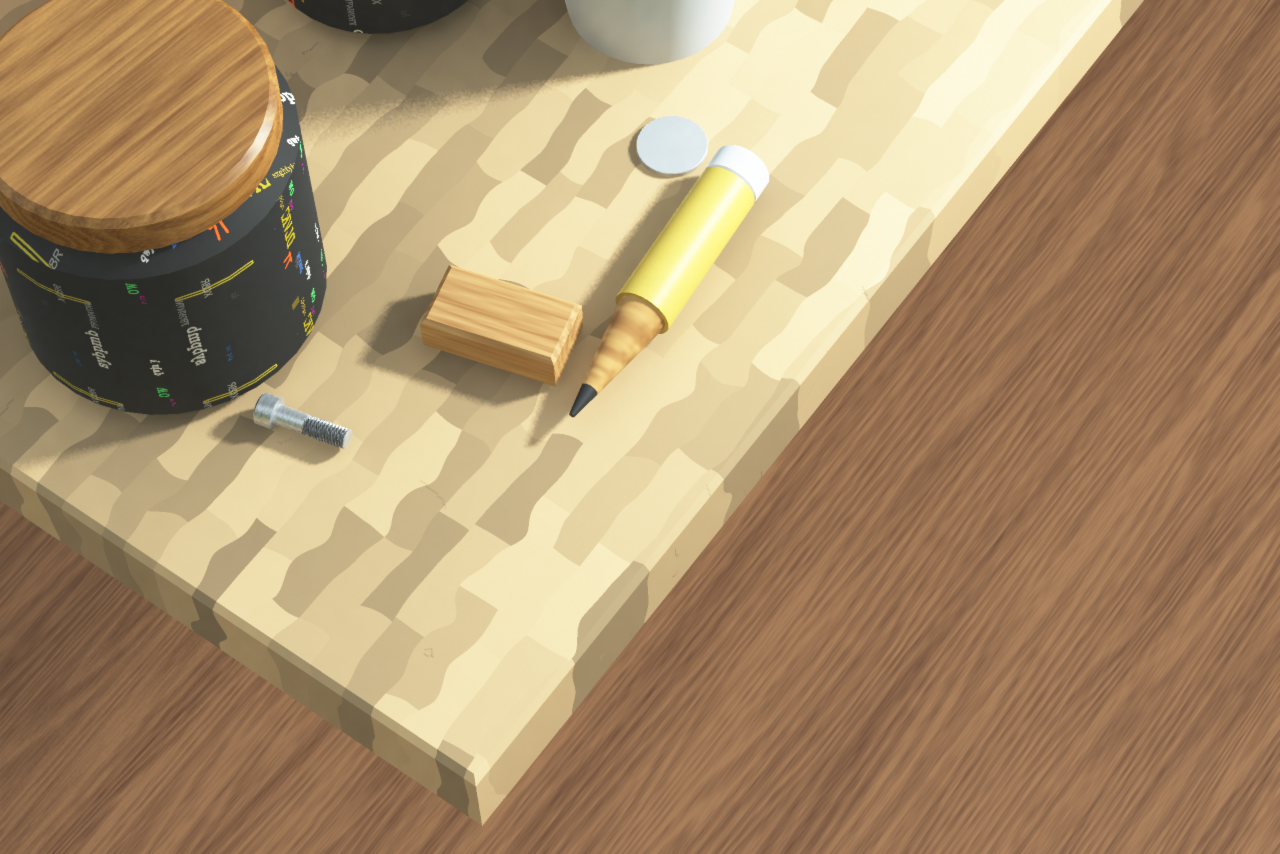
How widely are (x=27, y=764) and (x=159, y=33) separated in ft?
2.728

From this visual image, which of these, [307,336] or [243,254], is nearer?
[243,254]

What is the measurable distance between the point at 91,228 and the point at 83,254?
15 millimetres

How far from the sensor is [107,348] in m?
0.820

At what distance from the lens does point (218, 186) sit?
0.780m

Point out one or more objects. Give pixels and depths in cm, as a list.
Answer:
- marker (676,263): 85.7 cm
- jar (154,202): 77.7 cm

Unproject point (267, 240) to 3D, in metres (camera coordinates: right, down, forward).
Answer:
(-0.099, -0.050, 0.807)

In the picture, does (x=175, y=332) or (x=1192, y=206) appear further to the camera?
(x=1192, y=206)

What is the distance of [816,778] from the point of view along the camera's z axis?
1.553m

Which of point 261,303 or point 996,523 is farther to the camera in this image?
point 996,523

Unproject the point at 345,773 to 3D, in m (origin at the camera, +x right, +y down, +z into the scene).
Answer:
(-0.151, 0.178, 1.559)

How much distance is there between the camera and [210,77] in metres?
0.797

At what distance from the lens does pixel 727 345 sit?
86.3 centimetres

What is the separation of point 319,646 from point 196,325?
0.092m

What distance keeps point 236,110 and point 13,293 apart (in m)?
0.090

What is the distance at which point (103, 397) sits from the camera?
845 millimetres

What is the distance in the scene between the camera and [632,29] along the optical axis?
897 mm

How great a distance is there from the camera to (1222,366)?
1.674 meters
